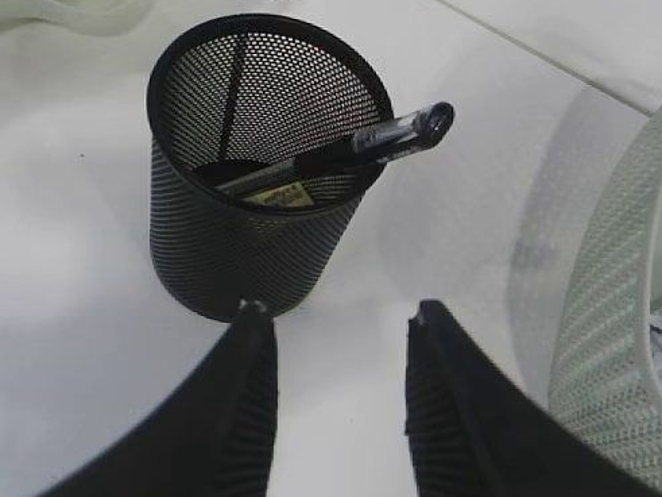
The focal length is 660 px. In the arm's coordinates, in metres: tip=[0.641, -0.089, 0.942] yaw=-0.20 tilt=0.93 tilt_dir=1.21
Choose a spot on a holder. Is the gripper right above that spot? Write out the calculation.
Holder: pixel (256, 174)
Where the gripper would land: (248, 439)
Gap right in the picture ≈ -0.006 m
Gap up in the picture ≈ 0.092 m
Picture right, in the arm's axes = (cos(yaw), sin(yaw)) = (cos(-0.20), sin(-0.20)) = (0.980, -0.199)
Picture up, in the arm's axes = (-sin(yaw), cos(yaw)) = (0.199, 0.980)
Move = gap right * picture right + gap up * picture up = -0.006 * (0.980, -0.199) + 0.092 * (0.199, 0.980) = (0.012, 0.091) m
Target = tip + move = (0.641, -0.089) + (0.012, 0.091) = (0.653, 0.002) m
Length of the move = sqrt(0.012^2 + 0.091^2) = 0.092 m
Lined up (within 0.02 m)? 0.092 >= 0.02, so no
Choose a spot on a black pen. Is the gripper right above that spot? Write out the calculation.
Black pen: pixel (345, 153)
Where the gripper would land: (248, 439)
Gap right in the picture ≈ 0.019 m
Gap up in the picture ≈ 0.077 m
Picture right, in the arm's axes = (cos(yaw), sin(yaw)) = (cos(-0.20), sin(-0.20)) = (0.980, -0.199)
Picture up, in the arm's axes = (-sin(yaw), cos(yaw)) = (0.199, 0.980)
Move = gap right * picture right + gap up * picture up = 0.019 * (0.980, -0.199) + 0.077 * (0.199, 0.980) = (0.034, 0.072) m
Target = tip + move = (0.641, -0.089) + (0.034, 0.072) = (0.675, -0.017) m
Length of the move = sqrt(0.034^2 + 0.072^2) = 0.080 m
Lined up (within 0.02 m)? 0.080 >= 0.02, so no
